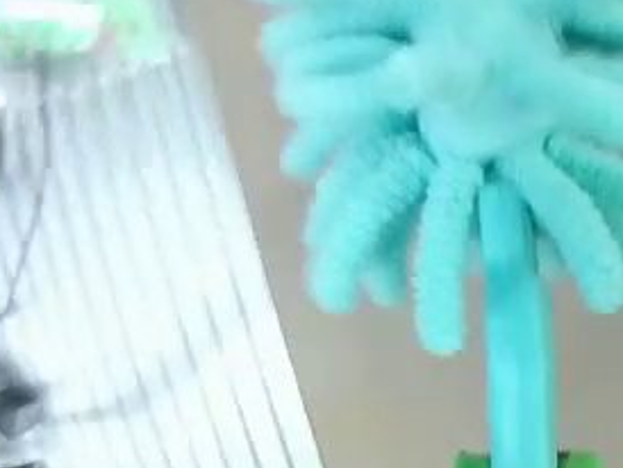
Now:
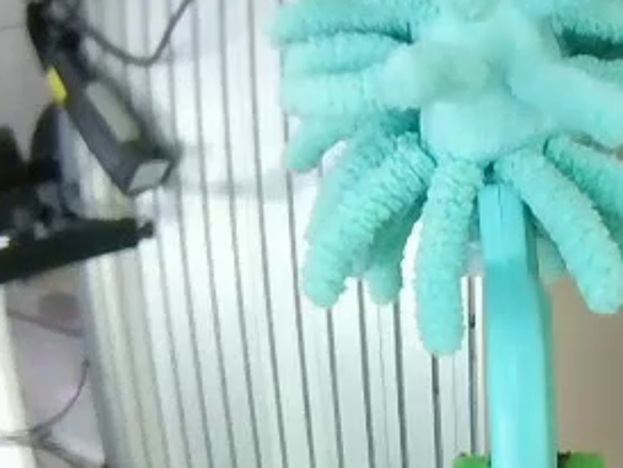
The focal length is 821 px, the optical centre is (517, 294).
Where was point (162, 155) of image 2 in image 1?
[32, 397]
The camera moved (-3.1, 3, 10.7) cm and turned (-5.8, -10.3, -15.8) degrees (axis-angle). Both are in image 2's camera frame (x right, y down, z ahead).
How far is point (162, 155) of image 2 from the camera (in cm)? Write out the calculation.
In image 1: (32, 397)
Lens distortion: too large to triangulate
Estimated depth ≈ 63.3 cm
